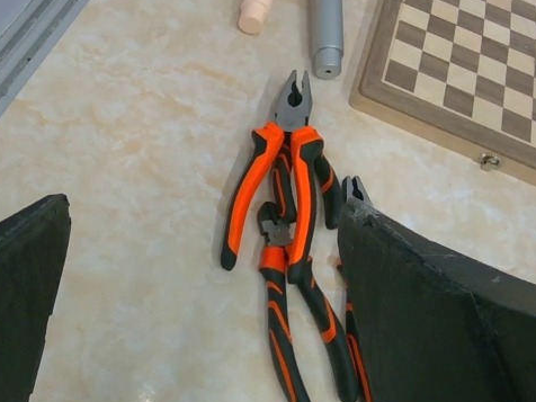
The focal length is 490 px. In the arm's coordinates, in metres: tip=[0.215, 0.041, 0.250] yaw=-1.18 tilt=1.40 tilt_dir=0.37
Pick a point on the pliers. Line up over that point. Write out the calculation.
Pliers: pixel (285, 139)
Spot straight below the gripper: (146, 337)
Offset right in the picture: about 0.109 m
Offset up in the picture: about 0.160 m
Picture right, in the arm's axes = (cos(yaw), sin(yaw)) = (cos(-1.18), sin(-1.18)) = (0.381, -0.925)
Picture up, in the arm's axes = (-sin(yaw), cos(yaw)) = (0.925, 0.381)
Move = offset right * picture right + offset up * picture up = 0.109 * (0.381, -0.925) + 0.160 * (0.925, 0.381) = (0.190, -0.040) m
New position = tip + move = (0.215, 0.041) + (0.190, -0.040) = (0.405, 0.001) m
Distance to move = sqrt(0.190^2 + (-0.040)^2) = 0.194 m
Already lined up (within 0.02 m)? 0.194 >= 0.02, so no
